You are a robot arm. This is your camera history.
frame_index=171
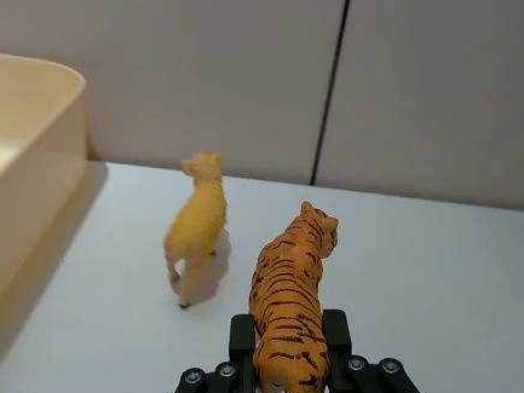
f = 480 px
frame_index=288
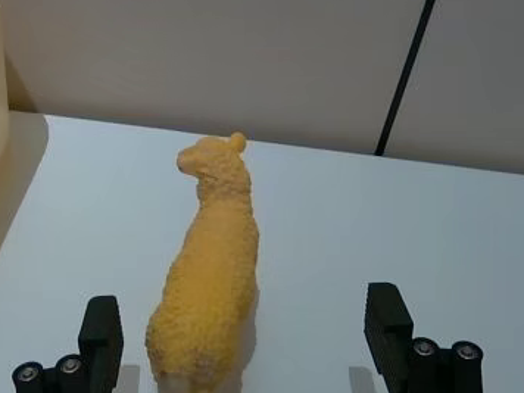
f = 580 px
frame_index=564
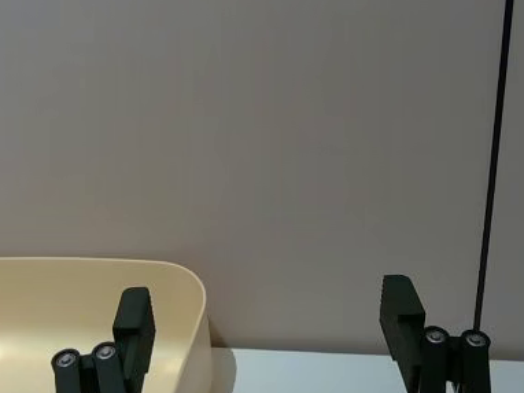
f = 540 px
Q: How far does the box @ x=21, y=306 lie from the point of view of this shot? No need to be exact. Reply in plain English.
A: The camera's distance to the box @ x=21, y=306 comes out to 43 cm.
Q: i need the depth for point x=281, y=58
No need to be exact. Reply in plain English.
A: Point x=281, y=58 appears at a camera distance of 30 cm.
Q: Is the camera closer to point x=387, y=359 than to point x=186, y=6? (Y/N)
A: N
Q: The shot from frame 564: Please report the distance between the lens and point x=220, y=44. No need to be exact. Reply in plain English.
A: Relative to the camera, point x=220, y=44 sits at a depth of 30 cm.
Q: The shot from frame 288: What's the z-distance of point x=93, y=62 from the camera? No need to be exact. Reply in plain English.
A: The estimated depth of point x=93, y=62 from the camera is 29 cm.
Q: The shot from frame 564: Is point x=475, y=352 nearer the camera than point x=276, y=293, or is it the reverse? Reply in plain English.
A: Depth-wise, of point x=475, y=352 and point x=276, y=293, the nearer is point x=475, y=352.
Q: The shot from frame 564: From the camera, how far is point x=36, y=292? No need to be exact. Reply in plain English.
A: The camera is separated from point x=36, y=292 by 42 cm.
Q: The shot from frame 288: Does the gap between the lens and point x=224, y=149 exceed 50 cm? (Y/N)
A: N
